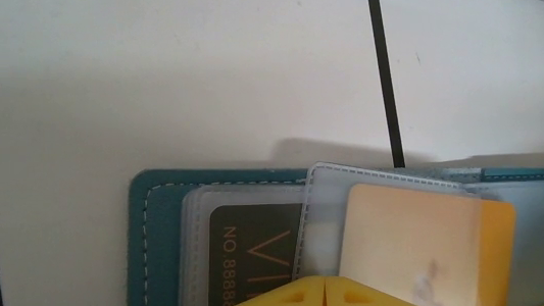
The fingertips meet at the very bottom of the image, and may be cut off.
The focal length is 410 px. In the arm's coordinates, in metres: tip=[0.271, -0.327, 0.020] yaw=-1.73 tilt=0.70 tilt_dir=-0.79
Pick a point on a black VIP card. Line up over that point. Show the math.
Black VIP card: pixel (253, 238)
Spot straight below the gripper: (303, 283)
Gap right in the picture ≈ -0.016 m
Gap up in the picture ≈ 0.014 m
Picture right, in the arm's axes = (cos(yaw), sin(yaw)) = (cos(-1.73), sin(-1.73)) = (-0.159, -0.987)
Picture up, in the arm's axes = (-sin(yaw), cos(yaw)) = (0.987, -0.159)
Move = gap right · picture right + gap up · picture up = -0.016 · (-0.159, -0.987) + 0.014 · (0.987, -0.159) = (0.016, 0.014) m
Goal = tip + move = (0.271, -0.327) + (0.016, 0.014) = (0.287, -0.313) m
Distance to move = √(0.016² + 0.014²) = 0.021 m
Lined up before the move (within 0.02 m)? 0.021 ≥ 0.02, so no
